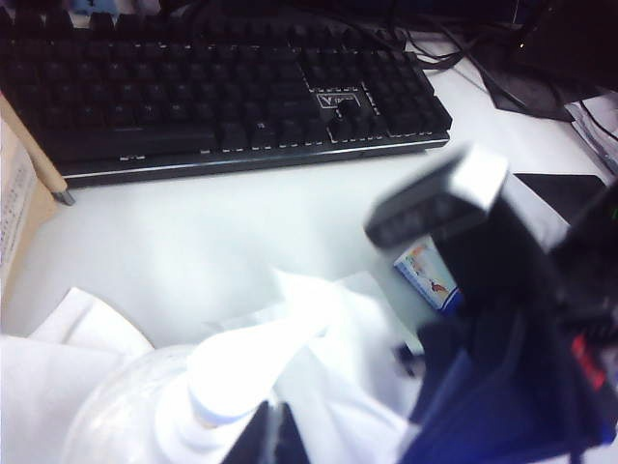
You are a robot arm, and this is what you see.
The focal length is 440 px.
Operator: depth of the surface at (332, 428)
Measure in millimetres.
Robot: It's roughly 264 mm from the lens.
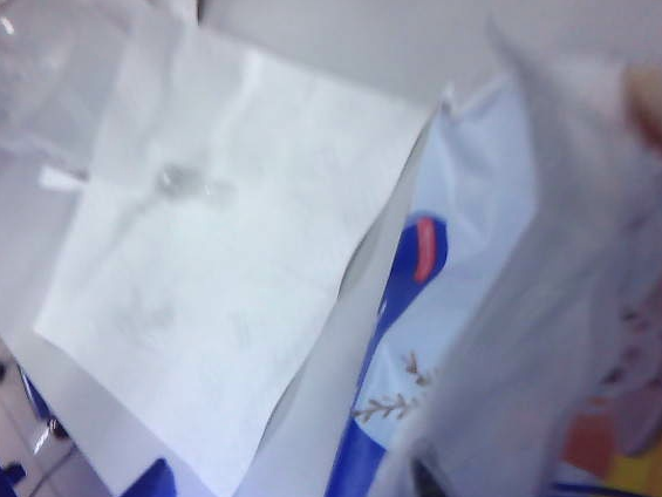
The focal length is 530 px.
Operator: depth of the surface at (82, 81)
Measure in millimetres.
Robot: It's roughly 261 mm from the lens.
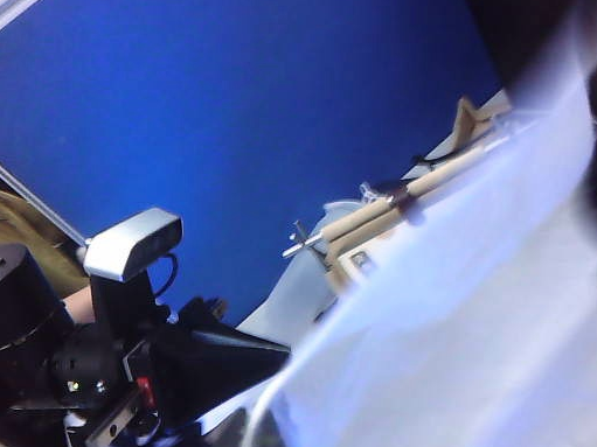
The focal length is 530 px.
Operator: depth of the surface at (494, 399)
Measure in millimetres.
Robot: It's roughly 438 mm from the lens.
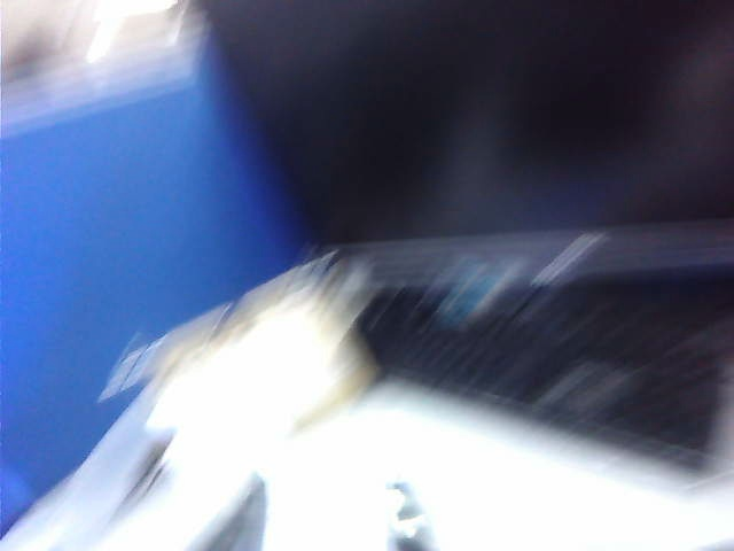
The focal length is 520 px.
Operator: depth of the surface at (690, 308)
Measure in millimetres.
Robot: It's roughly 443 mm from the lens.
